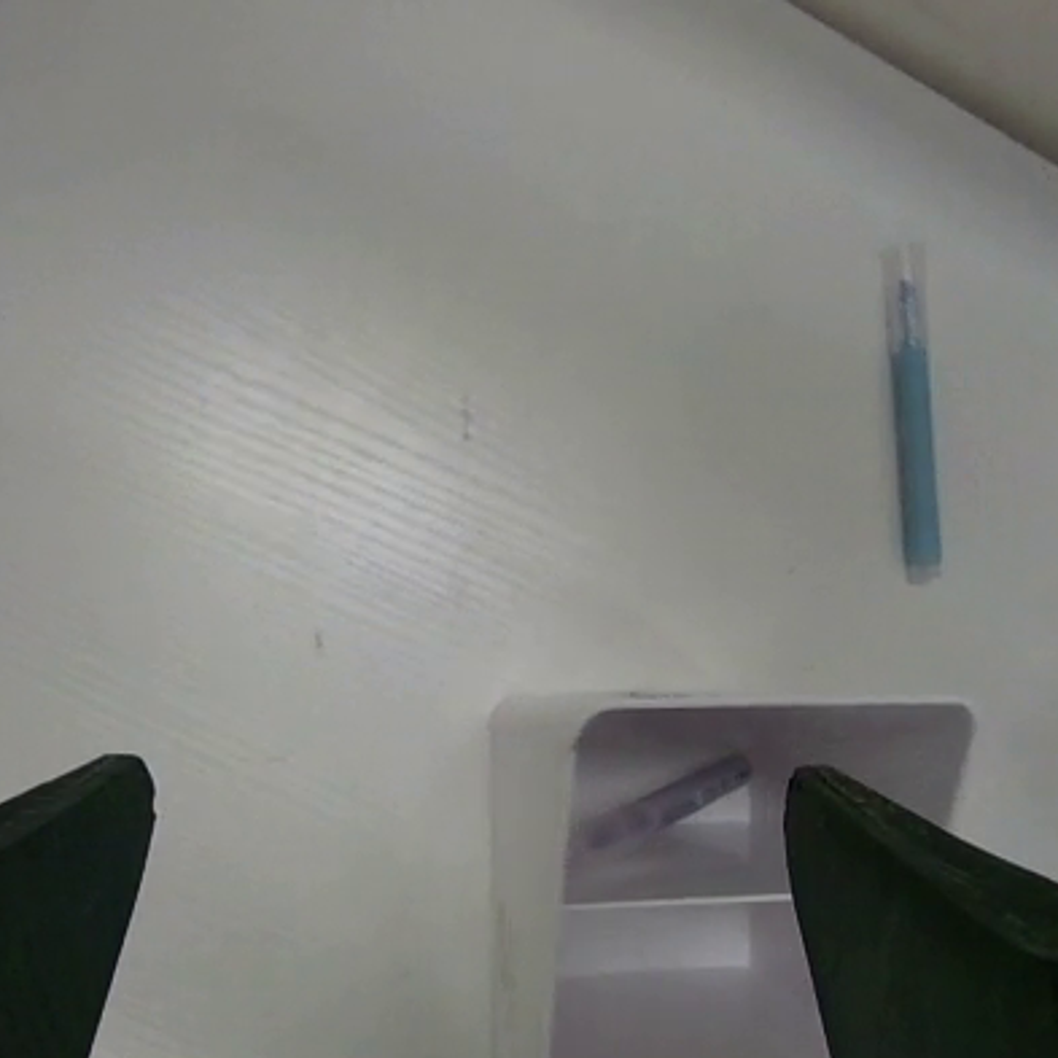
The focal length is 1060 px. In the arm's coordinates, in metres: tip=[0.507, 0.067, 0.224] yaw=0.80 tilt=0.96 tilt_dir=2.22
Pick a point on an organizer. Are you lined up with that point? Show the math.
Organizer: at (652, 992)
Going straight down, the gripper lands at: (355, 753)
Gap right in the image ~ 0.099 m
Gap up in the image ~ -0.079 m
Image right, in the arm's axes = (cos(yaw), sin(yaw)) = (cos(0.80), sin(0.80)) = (0.697, 0.717)
Image up, in the arm's axes = (-sin(yaw), cos(yaw)) = (-0.717, 0.697)
Move = gap right * image right + gap up * image up = 0.099 * (0.697, 0.717) + (-0.079) * (-0.717, 0.697) = (0.126, 0.016) m
New position = tip + move = (0.507, 0.067) + (0.126, 0.016) = (0.633, 0.083) m
Length of the move = sqrt(0.126**2 + 0.016**2) = 0.127 m
Lined up (within 0.02 m)? 0.127 >= 0.02, so no
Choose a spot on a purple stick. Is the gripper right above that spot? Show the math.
Purple stick: at (666, 800)
Going straight down, the gripper lands at: (355, 753)
Gap right in the image ~ 0.096 m
Gap up in the image ~ -0.014 m
Image right, in the arm's axes = (cos(yaw), sin(yaw)) = (cos(0.80), sin(0.80)) = (0.697, 0.717)
Image up, in the arm's axes = (-sin(yaw), cos(yaw)) = (-0.717, 0.697)
Move = gap right * image right + gap up * image up = 0.096 * (0.697, 0.717) + (-0.014) * (-0.717, 0.697) = (0.077, 0.059) m
New position = tip + move = (0.507, 0.067) + (0.077, 0.059) = (0.584, 0.126) m
Length of the move = sqrt(0.077**2 + 0.059**2) = 0.097 m
Lined up (within 0.02 m)? 0.097 >= 0.02, so no
